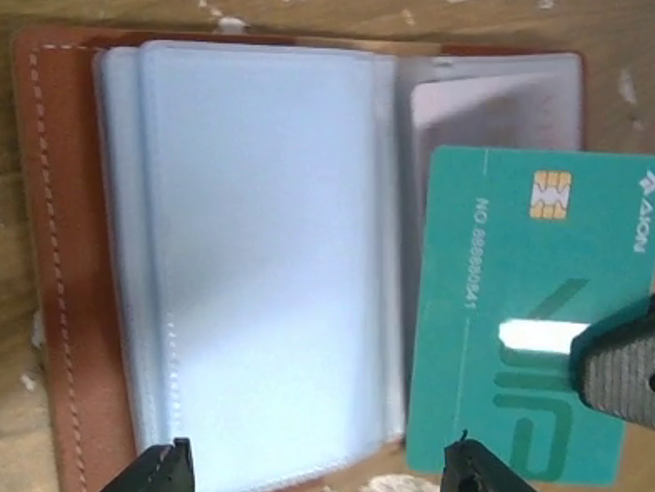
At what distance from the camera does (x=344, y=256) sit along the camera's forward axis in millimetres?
149

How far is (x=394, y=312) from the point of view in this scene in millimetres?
161

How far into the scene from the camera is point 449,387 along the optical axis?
6.28 inches

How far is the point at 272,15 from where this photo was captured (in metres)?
0.14

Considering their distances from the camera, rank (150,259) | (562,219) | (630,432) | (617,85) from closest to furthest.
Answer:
(150,259)
(562,219)
(617,85)
(630,432)

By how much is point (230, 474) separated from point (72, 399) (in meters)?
0.04

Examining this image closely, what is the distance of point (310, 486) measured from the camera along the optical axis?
6.36 inches

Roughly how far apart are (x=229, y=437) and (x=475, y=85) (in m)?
0.10

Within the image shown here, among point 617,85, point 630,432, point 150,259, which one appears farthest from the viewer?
point 630,432

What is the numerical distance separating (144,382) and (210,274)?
0.97 inches

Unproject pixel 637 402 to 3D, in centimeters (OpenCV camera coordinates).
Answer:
(7.2, 3.7, 15.3)

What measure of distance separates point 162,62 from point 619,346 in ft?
0.38

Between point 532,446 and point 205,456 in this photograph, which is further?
point 532,446

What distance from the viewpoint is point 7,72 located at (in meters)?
0.12

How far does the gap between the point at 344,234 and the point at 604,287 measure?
0.201ft

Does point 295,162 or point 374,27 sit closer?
point 295,162

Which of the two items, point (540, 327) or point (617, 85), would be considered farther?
point (617, 85)

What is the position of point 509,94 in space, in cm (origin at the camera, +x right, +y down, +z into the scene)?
(4.8, -4.0, 17.3)

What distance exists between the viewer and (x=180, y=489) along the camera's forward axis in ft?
0.31

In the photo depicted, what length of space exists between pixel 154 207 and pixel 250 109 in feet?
0.09

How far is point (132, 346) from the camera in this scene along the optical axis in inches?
4.91

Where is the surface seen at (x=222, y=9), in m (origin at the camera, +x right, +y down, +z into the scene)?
(-0.022, -0.050, 0.138)

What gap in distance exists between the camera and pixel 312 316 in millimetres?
145
